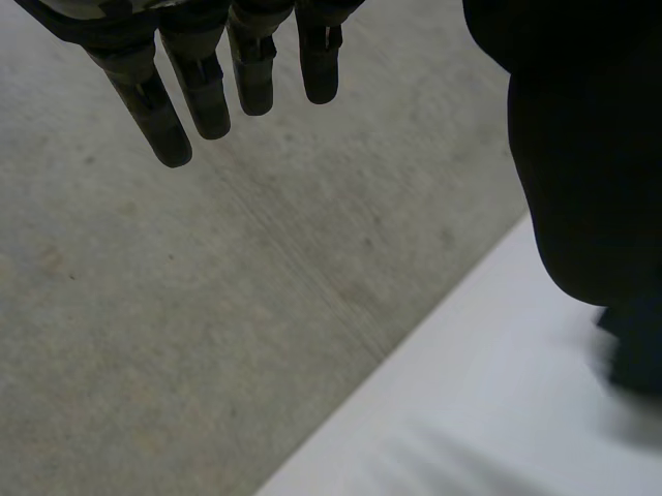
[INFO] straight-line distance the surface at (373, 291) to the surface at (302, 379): 16.8 cm.
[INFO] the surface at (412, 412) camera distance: 42.8 cm.
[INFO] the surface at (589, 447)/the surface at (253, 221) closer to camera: The surface at (589, 447).
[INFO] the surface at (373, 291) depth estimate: 62.6 cm.
